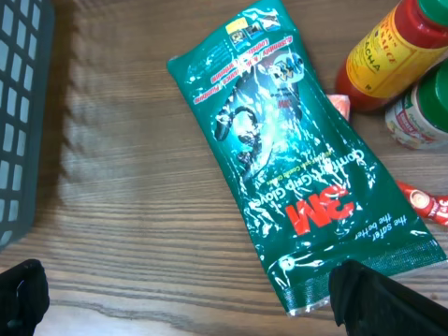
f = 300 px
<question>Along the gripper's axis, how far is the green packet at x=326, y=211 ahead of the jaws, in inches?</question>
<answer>around 6.2 in</answer>
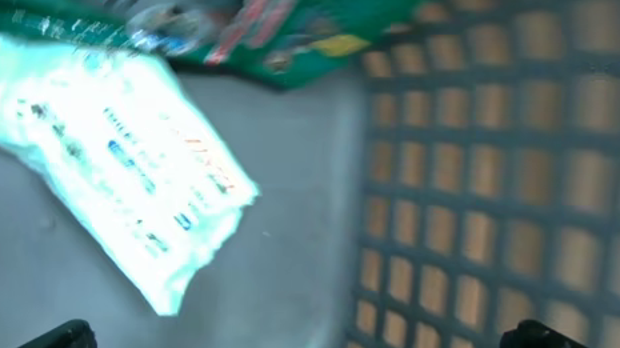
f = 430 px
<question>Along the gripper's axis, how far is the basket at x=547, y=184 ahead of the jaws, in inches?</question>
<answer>around 4.3 in</answer>
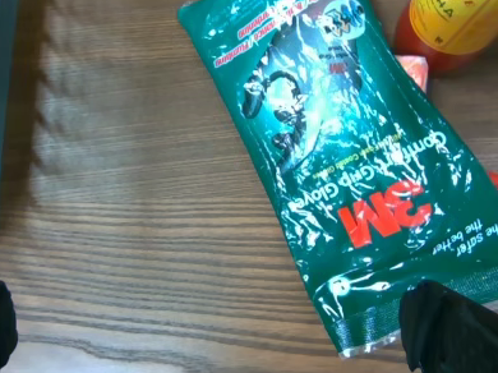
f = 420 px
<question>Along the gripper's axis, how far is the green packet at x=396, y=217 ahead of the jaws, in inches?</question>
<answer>around 6.1 in</answer>
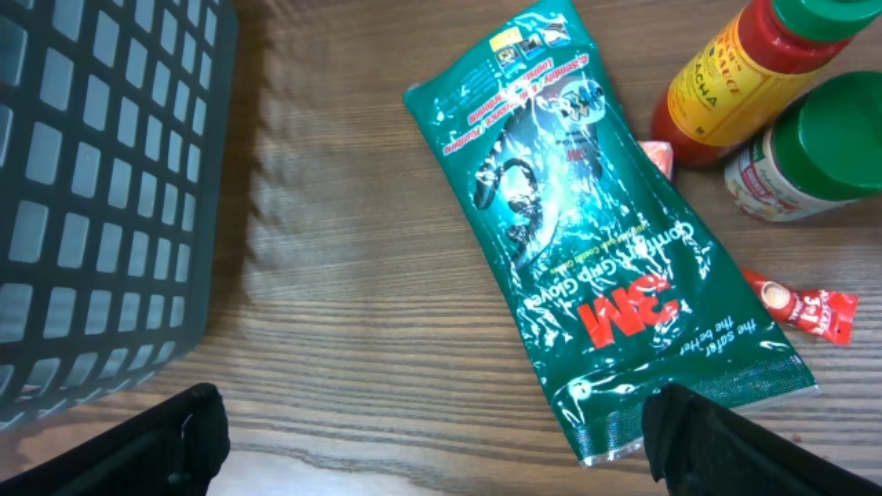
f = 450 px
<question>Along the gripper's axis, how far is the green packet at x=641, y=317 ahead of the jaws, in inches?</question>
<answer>around 6.1 in</answer>
